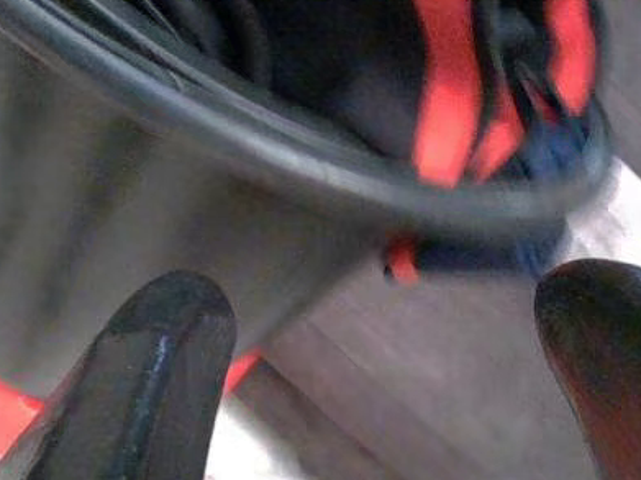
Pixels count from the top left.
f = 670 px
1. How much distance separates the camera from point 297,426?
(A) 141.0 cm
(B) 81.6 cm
B
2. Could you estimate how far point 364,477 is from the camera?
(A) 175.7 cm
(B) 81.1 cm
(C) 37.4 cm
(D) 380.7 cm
B
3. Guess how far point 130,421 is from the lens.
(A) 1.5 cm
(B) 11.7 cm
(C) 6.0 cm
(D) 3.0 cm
C
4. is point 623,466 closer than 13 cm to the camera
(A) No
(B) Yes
B
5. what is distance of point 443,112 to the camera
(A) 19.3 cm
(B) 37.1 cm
A
